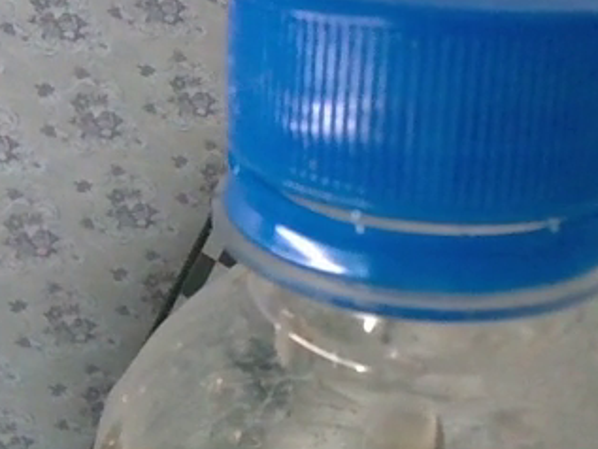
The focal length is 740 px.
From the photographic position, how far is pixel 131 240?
684 mm

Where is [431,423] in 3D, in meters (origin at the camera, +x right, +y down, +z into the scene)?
(0.012, 0.017, 0.064)

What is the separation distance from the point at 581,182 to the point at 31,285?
0.65m

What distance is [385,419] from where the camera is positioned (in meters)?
0.07

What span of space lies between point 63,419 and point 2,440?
50mm

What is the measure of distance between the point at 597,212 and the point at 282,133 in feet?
0.09

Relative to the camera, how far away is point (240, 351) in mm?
76

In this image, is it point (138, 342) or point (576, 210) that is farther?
point (138, 342)

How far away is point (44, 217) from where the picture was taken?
2.137 feet

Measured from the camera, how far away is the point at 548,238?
6.2 cm

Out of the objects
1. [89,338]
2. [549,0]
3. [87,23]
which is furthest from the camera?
[89,338]

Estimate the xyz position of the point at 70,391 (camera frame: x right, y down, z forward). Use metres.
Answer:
(-0.201, 0.148, 0.684)

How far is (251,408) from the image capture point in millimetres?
71

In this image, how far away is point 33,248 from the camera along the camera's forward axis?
0.65 meters

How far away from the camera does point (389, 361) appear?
6.6 cm

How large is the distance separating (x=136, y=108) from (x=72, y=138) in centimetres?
6.0

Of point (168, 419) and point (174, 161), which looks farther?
point (174, 161)

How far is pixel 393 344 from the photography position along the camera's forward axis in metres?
0.07

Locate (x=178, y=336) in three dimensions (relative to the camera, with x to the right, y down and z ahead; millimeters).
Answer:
(-13, 12, 84)

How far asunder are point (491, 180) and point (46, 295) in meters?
0.65

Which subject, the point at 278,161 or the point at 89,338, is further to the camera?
the point at 89,338

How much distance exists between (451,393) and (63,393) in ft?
2.19

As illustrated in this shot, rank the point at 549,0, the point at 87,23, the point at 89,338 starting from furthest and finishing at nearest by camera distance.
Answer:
1. the point at 89,338
2. the point at 87,23
3. the point at 549,0
